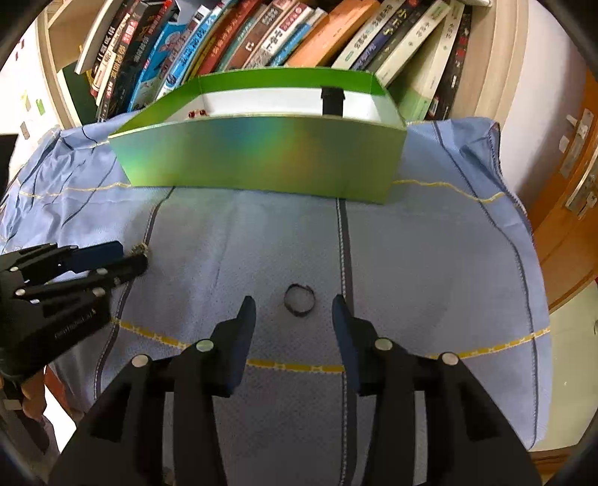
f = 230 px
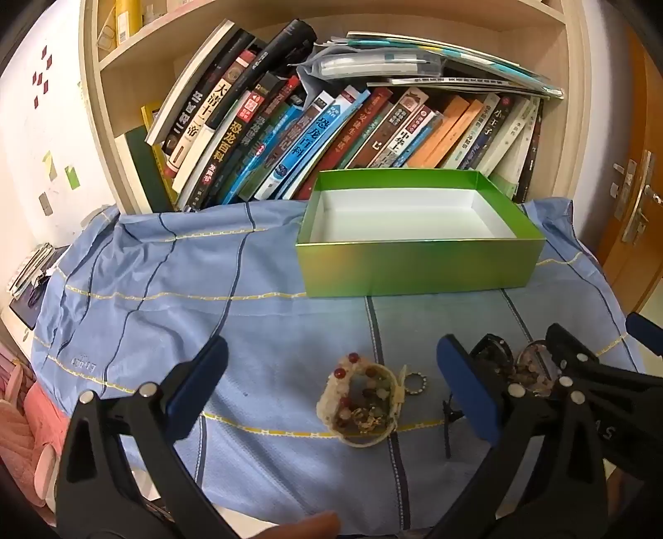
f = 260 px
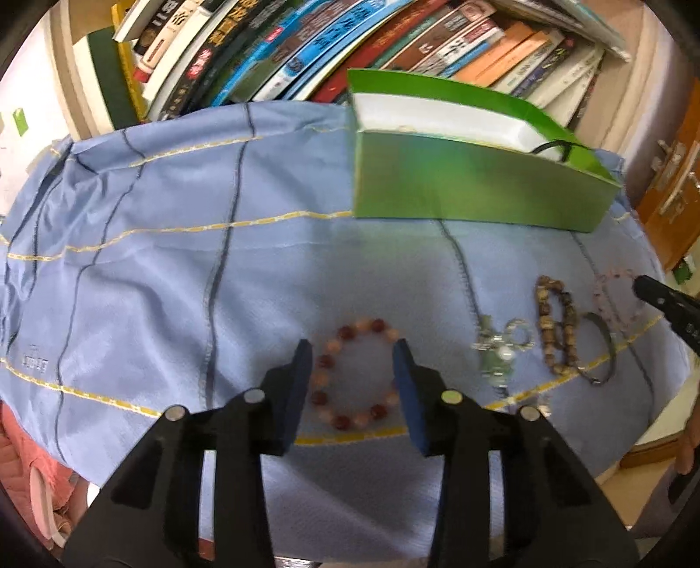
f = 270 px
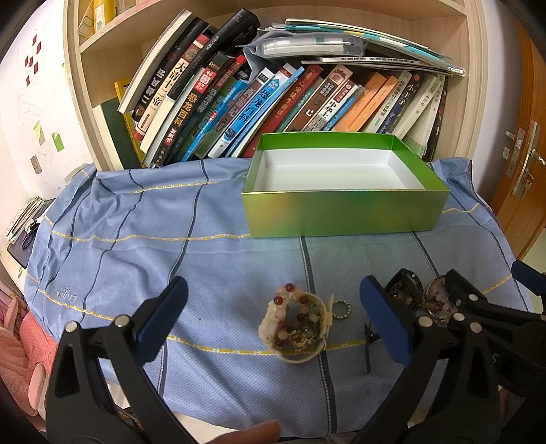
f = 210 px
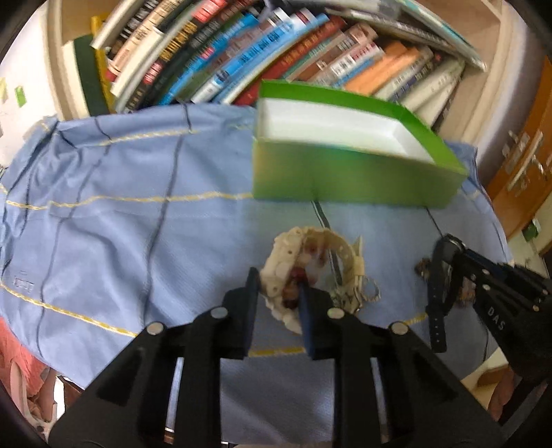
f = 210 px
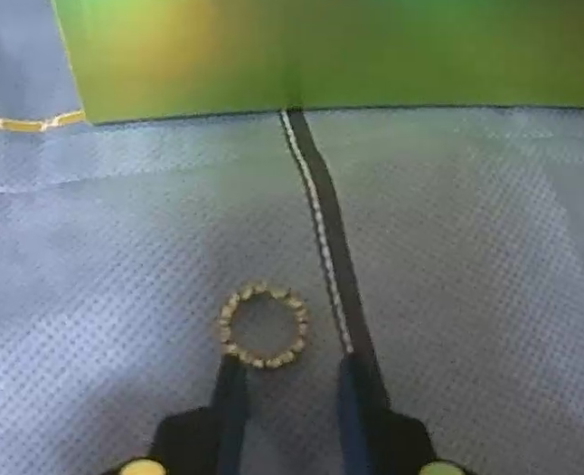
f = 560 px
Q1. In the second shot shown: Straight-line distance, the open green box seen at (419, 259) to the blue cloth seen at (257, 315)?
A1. 18.2 cm.

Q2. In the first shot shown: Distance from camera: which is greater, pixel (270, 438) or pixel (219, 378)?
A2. Pixel (270, 438).

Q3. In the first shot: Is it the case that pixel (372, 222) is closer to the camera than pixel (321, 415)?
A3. No.

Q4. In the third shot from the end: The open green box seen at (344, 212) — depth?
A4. 24.0 cm.

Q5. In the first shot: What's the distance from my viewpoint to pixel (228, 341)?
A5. 8.0 cm.

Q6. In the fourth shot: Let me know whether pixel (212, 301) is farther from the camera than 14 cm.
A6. Yes.

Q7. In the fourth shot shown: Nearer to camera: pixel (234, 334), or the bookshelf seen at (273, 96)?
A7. Pixel (234, 334).

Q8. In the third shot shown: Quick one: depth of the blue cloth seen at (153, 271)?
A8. 16.6 cm.

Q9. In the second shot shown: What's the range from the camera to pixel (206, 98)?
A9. 31.0 cm.

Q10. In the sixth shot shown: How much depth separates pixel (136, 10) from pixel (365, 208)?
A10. 2.1 cm.

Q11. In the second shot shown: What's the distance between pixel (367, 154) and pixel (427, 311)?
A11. 25.8 cm.

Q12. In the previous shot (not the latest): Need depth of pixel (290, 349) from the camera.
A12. 13.7 cm.

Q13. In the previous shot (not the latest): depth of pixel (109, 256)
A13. 15.8 cm.

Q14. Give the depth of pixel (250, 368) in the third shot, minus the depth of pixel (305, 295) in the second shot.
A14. -15.7 cm.

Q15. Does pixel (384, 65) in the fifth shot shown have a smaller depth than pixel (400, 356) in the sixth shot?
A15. No.

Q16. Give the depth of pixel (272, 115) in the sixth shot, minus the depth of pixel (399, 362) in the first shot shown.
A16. 11.2 cm.

